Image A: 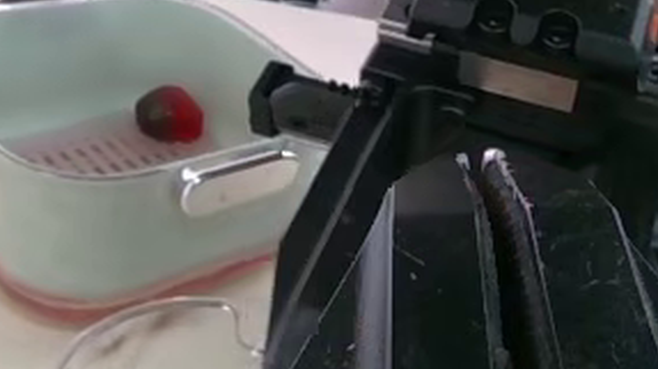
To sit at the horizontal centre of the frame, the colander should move right.
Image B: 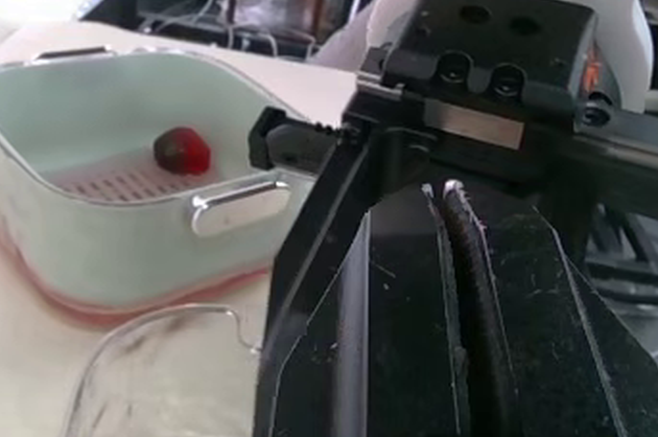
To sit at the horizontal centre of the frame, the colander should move right.
